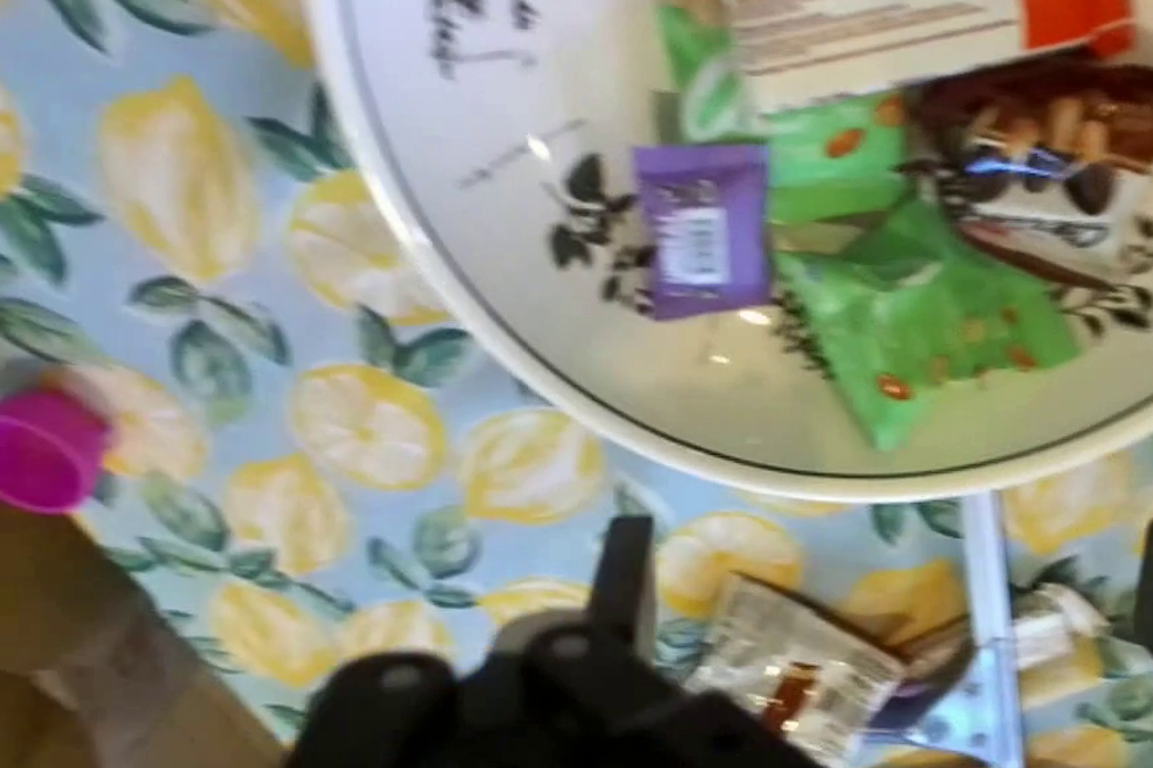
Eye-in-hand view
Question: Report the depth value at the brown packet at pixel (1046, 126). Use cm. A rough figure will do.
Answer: about 32 cm

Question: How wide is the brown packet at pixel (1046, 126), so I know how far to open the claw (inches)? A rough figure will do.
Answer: about 3 in

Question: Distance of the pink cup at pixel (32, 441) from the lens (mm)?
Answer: about 451 mm

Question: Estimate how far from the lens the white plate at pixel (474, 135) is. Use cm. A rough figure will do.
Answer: about 33 cm

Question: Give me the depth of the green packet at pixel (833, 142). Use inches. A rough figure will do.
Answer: about 13 in

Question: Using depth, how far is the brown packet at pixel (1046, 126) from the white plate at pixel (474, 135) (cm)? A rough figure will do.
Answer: about 19 cm

